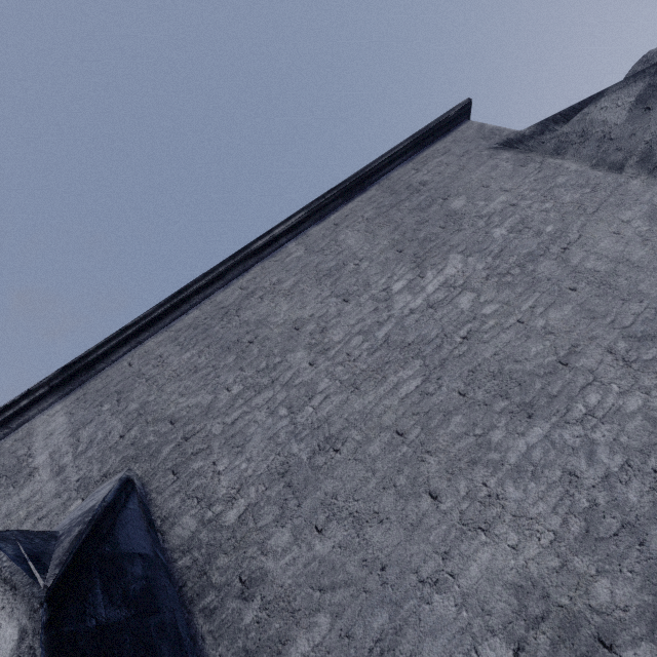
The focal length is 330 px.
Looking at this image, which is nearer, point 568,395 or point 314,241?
point 568,395

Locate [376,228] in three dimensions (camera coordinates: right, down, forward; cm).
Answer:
(65, -136, 447)

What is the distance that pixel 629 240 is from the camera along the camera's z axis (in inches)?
136

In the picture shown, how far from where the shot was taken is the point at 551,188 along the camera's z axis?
4.18 metres

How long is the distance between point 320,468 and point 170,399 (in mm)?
1851

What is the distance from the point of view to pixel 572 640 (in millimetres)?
1914

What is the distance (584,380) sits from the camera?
8.98 feet

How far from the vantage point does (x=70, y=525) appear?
7.45 ft

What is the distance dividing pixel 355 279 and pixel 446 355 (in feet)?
4.73

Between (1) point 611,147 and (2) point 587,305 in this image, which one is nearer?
(2) point 587,305

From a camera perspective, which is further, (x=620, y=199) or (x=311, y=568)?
(x=620, y=199)

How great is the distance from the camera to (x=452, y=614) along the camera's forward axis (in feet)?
6.84

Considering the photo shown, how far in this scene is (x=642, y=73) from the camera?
3904 mm

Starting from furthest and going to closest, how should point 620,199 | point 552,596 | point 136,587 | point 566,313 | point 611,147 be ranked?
point 611,147
point 620,199
point 566,313
point 136,587
point 552,596

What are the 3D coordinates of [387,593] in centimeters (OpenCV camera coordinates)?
(40, 179, 221)

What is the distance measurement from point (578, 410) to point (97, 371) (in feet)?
16.4

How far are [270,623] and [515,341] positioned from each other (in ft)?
9.80

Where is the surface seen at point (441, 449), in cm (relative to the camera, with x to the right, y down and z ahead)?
(92, 98, 267)

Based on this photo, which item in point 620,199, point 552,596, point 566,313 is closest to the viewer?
point 552,596

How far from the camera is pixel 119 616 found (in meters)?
1.92

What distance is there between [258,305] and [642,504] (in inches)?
150

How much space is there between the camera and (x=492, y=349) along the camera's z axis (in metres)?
3.08

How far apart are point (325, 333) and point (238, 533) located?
1992 millimetres
